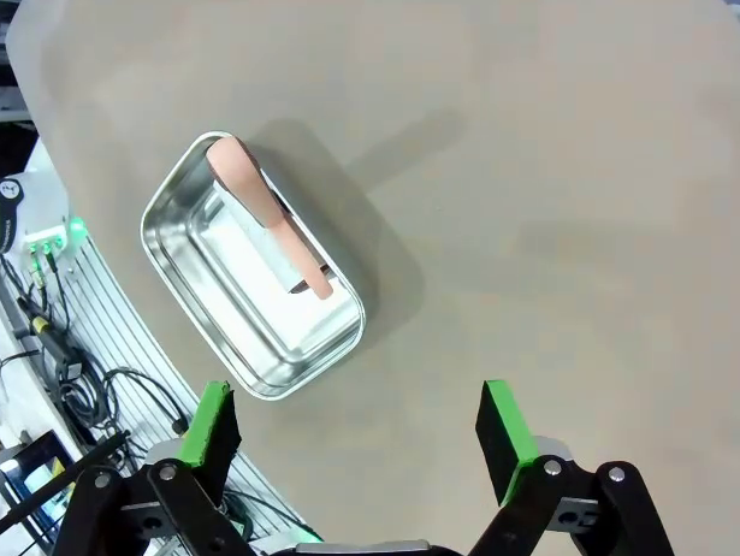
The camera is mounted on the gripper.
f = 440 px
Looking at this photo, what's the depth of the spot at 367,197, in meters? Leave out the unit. 0.316
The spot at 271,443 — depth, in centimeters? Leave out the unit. 39.9
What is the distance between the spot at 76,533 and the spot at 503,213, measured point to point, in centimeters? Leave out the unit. 28.8
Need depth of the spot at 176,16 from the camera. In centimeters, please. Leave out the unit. 33.0
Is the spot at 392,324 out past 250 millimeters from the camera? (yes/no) Yes.
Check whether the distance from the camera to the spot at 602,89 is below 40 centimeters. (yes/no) Yes.
